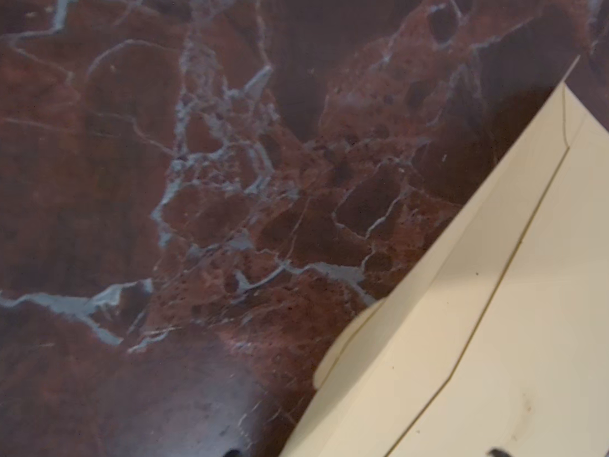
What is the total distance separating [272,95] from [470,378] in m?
0.123

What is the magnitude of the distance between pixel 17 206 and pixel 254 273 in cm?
7.4

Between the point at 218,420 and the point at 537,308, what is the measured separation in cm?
12.8

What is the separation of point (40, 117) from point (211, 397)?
99mm

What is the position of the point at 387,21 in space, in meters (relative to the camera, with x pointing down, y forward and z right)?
(-0.067, 0.131, 0.030)

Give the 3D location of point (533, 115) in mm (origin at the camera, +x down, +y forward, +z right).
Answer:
(-41, 134, 88)

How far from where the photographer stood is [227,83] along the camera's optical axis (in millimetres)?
131

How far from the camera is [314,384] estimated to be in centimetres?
13.6

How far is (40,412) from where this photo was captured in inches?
5.31

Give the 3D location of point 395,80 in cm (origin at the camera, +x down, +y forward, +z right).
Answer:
(-4.9, 13.2, 3.3)

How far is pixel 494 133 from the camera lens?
0.133m

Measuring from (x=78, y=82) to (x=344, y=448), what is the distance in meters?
0.146

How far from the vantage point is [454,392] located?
13.7cm

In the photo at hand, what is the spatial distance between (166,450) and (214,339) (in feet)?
0.131

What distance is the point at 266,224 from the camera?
133 mm

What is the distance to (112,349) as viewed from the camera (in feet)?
0.441

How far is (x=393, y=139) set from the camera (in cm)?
13.3

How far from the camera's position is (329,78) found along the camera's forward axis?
0.433 ft
